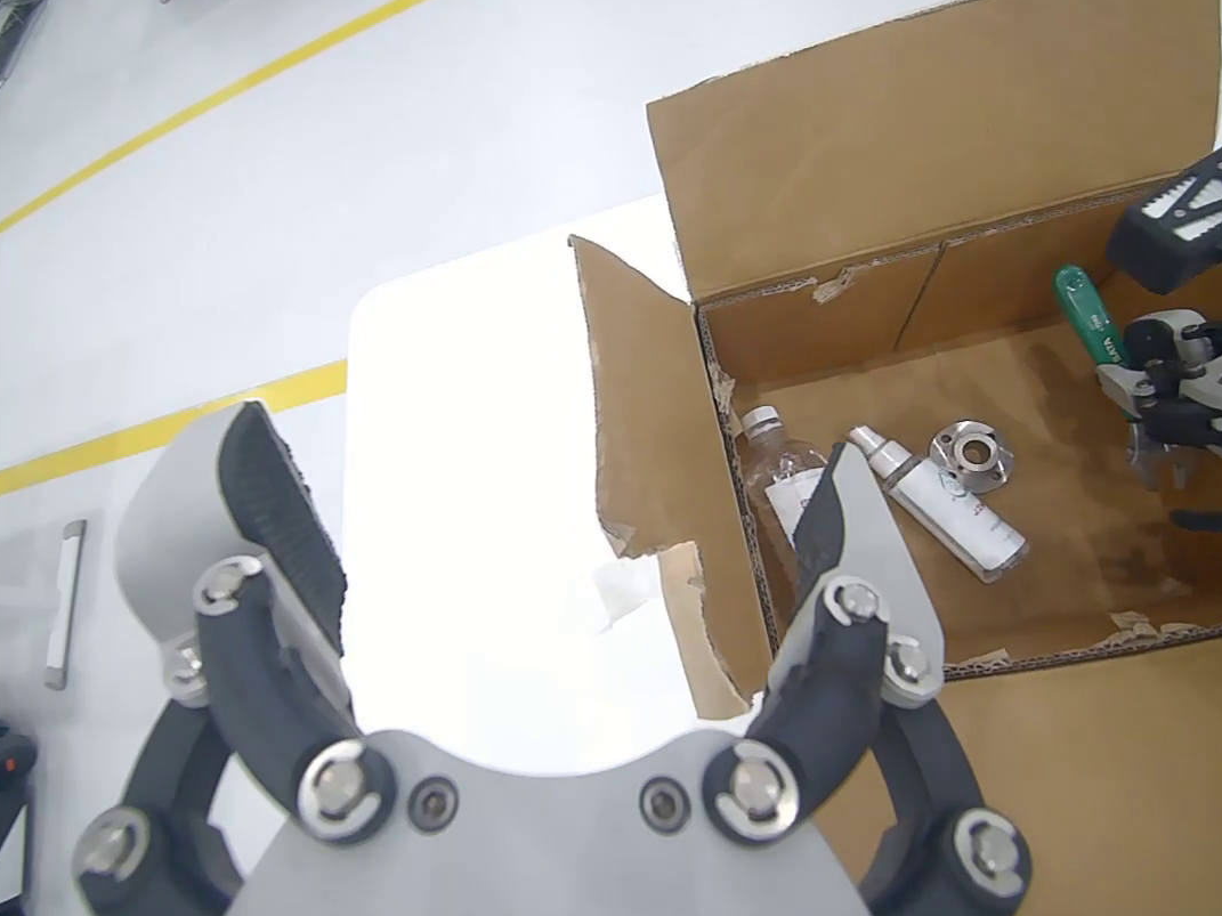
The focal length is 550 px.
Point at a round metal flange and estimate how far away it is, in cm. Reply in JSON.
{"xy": [969, 451], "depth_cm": 41.1}
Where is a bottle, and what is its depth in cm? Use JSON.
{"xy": [984, 542], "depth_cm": 36.6}
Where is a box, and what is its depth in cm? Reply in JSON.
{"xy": [877, 203], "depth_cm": 31.5}
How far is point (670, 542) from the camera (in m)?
0.25
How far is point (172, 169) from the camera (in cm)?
206.3
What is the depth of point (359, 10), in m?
2.00
